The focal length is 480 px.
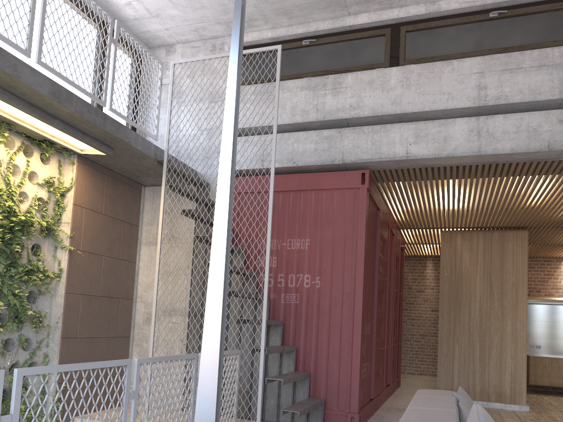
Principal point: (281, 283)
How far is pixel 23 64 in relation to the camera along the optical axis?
3.81 meters

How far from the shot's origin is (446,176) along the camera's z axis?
6239 mm

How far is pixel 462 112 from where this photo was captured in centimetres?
553

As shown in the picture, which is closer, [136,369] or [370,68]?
[136,369]

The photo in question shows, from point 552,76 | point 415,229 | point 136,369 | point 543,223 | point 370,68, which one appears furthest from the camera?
point 415,229

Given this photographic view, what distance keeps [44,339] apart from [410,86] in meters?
5.06

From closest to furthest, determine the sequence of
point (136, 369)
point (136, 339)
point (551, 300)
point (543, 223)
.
point (136, 369) → point (136, 339) → point (543, 223) → point (551, 300)

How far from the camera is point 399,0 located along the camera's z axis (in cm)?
562

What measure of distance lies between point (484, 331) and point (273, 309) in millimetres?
4627

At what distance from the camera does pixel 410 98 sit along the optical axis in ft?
18.4

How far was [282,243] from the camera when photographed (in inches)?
240

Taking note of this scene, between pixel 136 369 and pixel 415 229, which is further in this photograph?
pixel 415 229

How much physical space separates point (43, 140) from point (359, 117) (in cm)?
357

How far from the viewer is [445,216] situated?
819cm

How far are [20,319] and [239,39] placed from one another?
401 centimetres

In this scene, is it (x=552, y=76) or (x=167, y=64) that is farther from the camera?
(x=167, y=64)

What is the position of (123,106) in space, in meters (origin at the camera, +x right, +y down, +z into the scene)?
(-2.14, -2.41, 6.55)

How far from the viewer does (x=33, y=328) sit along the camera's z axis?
501cm

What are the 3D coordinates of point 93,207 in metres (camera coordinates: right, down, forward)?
(-2.24, -0.91, 5.75)

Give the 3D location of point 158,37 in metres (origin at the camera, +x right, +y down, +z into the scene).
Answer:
(-1.70, -3.39, 6.63)

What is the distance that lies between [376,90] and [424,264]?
7.95 metres

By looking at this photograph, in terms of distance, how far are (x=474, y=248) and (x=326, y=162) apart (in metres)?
4.34

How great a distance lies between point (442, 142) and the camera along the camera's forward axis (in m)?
5.43
